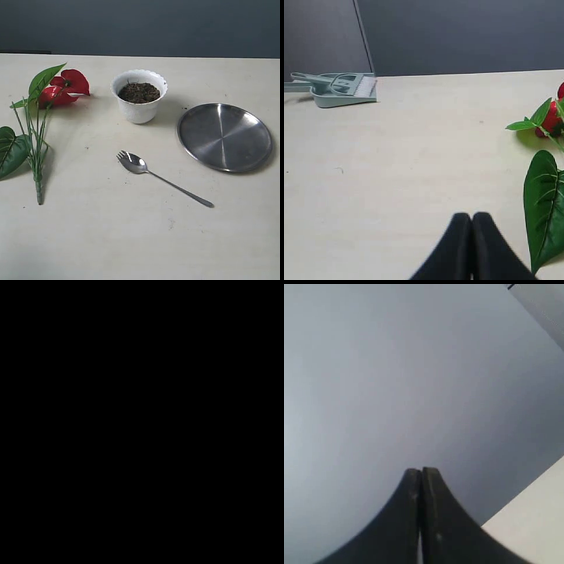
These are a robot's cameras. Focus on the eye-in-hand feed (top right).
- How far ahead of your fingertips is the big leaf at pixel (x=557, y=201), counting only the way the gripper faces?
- About 176 mm, forward only.
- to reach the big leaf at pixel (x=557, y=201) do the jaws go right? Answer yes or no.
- Yes
